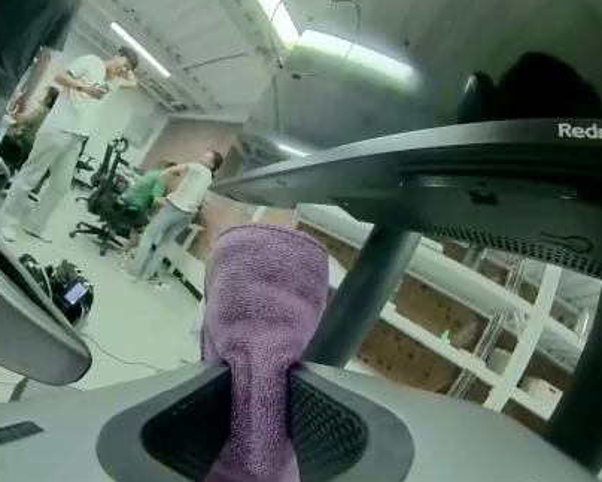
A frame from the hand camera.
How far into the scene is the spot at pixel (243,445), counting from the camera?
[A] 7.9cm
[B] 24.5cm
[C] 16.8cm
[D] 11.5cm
[A]
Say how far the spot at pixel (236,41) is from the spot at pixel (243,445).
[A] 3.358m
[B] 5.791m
[A]
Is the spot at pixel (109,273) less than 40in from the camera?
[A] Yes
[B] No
[B]
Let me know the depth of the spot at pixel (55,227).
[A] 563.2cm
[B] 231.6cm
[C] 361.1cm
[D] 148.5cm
[D]
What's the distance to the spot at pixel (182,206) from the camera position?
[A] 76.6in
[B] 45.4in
[A]
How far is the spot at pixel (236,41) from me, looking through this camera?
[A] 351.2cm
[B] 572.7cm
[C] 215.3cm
[C]
